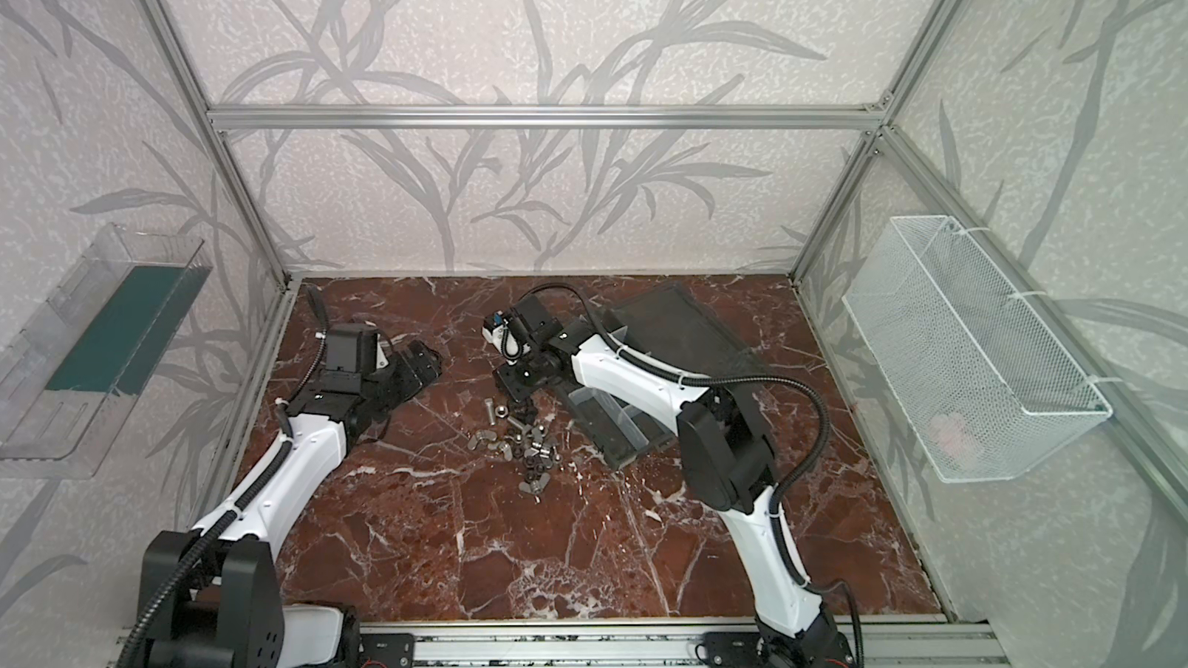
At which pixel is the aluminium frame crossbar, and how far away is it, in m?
(250, 114), 0.962 m
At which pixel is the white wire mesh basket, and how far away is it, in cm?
(982, 404), 77.4 cm
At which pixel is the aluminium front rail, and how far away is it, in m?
(443, 665), 0.766 m
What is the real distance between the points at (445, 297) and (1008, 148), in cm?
97.2
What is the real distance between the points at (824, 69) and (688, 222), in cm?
36.5
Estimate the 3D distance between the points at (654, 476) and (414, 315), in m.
0.59
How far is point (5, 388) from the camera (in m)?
0.61
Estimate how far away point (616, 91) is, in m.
0.96
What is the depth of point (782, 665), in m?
0.66
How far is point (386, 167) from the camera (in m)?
1.07
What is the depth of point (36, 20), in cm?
64.9
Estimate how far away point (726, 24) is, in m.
0.87
